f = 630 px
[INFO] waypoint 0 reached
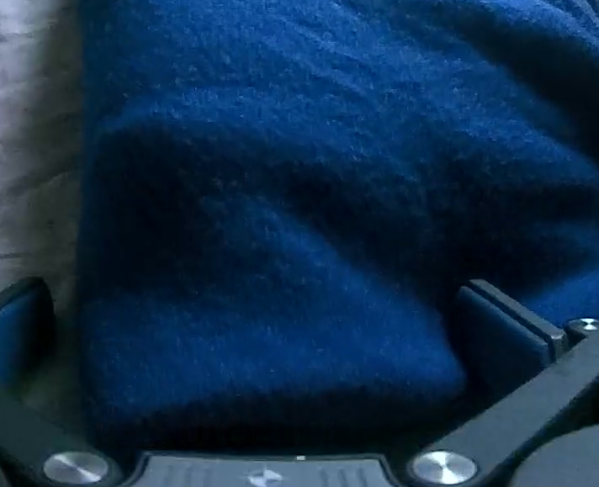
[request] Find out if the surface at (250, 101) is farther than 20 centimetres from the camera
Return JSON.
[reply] {"answer": false}
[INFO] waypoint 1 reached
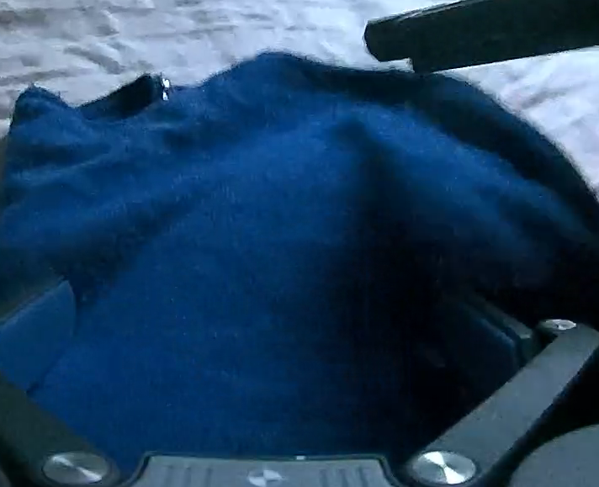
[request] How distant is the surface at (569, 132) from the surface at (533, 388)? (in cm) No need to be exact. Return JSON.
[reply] {"answer_cm": 28}
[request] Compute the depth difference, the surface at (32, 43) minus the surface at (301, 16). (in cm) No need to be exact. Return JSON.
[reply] {"answer_cm": -7}
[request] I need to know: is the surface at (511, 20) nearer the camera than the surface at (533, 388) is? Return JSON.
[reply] {"answer": false}
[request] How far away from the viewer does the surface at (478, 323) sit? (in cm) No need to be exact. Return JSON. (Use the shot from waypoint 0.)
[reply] {"answer_cm": 13}
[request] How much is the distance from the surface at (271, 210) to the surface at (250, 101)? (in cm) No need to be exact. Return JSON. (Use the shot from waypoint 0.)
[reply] {"answer_cm": 3}
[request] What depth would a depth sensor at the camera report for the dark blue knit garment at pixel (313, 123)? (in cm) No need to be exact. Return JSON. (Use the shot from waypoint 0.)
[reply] {"answer_cm": 14}
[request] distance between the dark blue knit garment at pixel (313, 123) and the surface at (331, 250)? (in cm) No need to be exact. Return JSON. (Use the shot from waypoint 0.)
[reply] {"answer_cm": 3}
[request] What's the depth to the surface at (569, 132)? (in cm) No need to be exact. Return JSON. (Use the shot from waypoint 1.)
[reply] {"answer_cm": 32}
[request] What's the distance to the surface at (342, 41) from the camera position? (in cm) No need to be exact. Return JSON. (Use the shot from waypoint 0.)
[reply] {"answer_cm": 16}
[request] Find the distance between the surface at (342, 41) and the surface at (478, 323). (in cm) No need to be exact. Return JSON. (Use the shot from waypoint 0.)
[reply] {"answer_cm": 8}
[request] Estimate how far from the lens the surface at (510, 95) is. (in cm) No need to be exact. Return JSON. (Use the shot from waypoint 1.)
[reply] {"answer_cm": 34}
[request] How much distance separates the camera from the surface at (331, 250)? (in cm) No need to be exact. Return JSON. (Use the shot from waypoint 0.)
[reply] {"answer_cm": 13}
